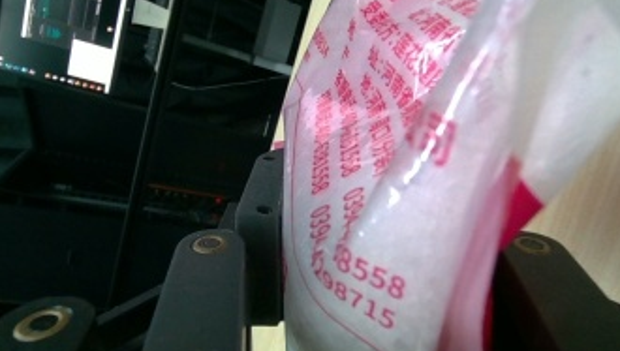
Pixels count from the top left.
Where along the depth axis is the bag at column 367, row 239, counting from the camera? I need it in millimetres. 66
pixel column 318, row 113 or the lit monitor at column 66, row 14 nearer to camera pixel column 318, row 113
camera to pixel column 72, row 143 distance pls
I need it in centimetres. 178.7
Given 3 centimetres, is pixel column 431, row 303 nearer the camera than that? no
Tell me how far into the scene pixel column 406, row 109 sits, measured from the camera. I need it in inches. 3.0
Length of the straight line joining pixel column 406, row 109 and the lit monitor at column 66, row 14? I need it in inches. 73.8
